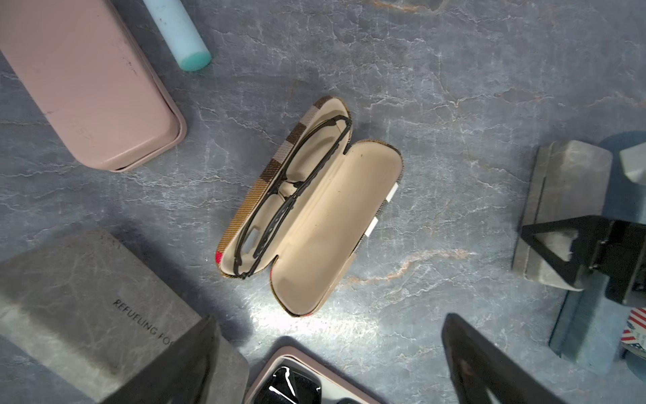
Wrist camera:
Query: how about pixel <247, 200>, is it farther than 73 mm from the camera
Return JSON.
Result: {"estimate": true}
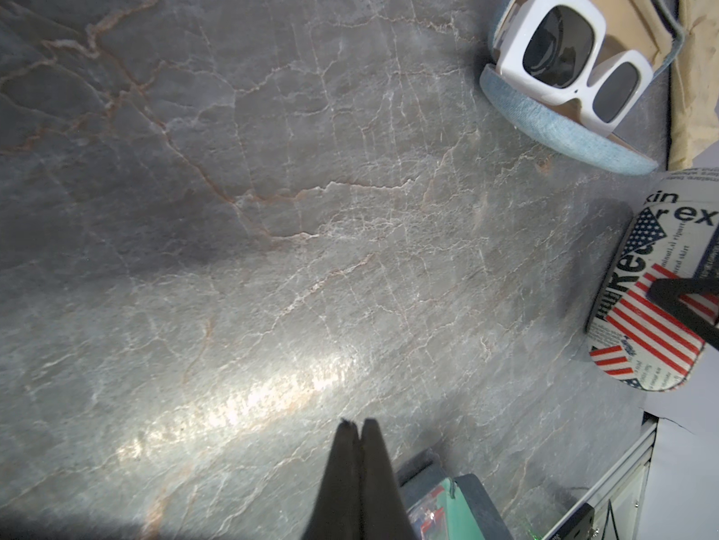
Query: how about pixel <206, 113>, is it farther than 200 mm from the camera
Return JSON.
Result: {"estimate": false}
